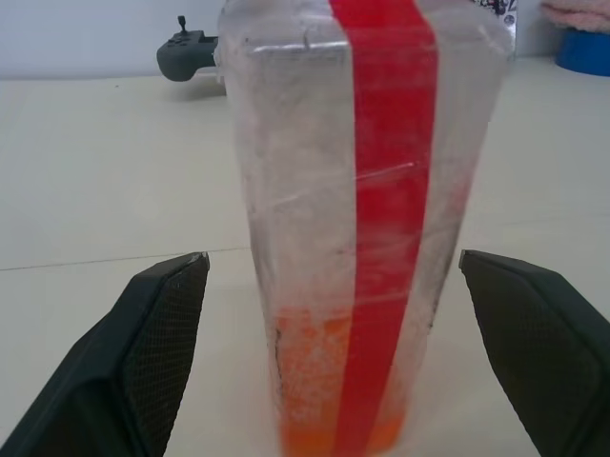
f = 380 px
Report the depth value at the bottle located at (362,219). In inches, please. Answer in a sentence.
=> From the viewpoint of this photo, the bottle located at (362,219) is 3.0 inches away.
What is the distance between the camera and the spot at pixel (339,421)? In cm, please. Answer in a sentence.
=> In this image, the depth of the spot at pixel (339,421) is roughly 11.0 centimetres.
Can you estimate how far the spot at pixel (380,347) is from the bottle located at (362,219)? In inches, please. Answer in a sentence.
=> The 3D distance between the bottle located at (362,219) and the spot at pixel (380,347) comes to 1.5 inches.
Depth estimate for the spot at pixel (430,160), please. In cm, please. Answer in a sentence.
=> Relative to the camera, the spot at pixel (430,160) sits at a depth of 7.0 centimetres.
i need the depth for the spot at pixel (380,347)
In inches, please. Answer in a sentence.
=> The spot at pixel (380,347) sits 3.7 inches from the camera.
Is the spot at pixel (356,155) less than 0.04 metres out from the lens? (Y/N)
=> N
